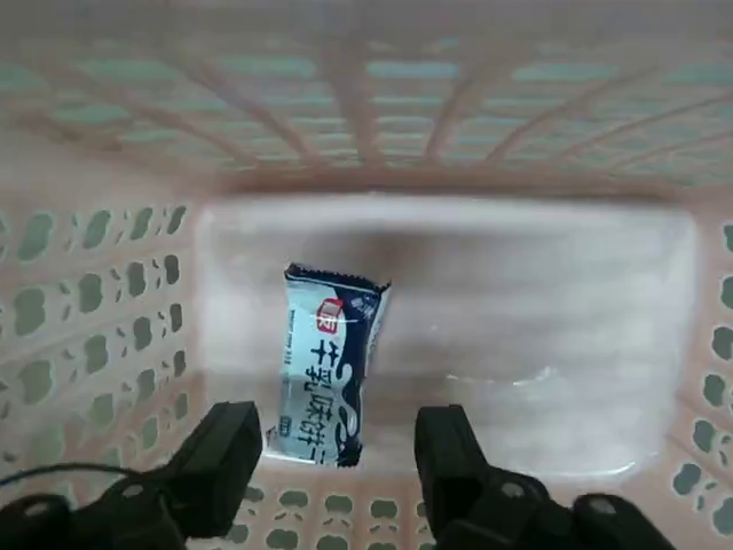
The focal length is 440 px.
The distance between the camera and the packet located at (329, 367) comes out to twenty centimetres.
The z-distance from the camera to the point at (677, 497) is twenty centimetres.
The picture puts the point at (93, 266) at a depth of fifteen centimetres.
The point at (378, 104) appears at a camera distance of nine centimetres.
The point at (198, 226) lies at roughly twenty-one centimetres from the camera.
The estimated depth of the point at (71, 248) from the camera is fourteen centimetres.
